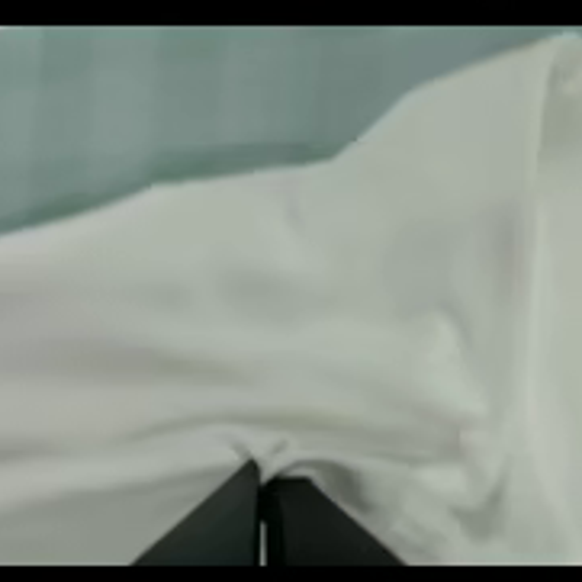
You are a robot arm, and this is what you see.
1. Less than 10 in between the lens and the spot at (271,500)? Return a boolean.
True
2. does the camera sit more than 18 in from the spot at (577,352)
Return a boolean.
False
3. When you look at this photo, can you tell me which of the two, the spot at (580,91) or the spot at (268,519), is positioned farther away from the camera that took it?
The spot at (580,91).
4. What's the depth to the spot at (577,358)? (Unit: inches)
10.6 in.
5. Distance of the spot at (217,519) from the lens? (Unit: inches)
5.8 in.
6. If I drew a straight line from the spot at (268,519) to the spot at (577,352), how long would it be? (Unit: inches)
5.8 in.
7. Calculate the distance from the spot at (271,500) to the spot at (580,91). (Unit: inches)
7.7 in.
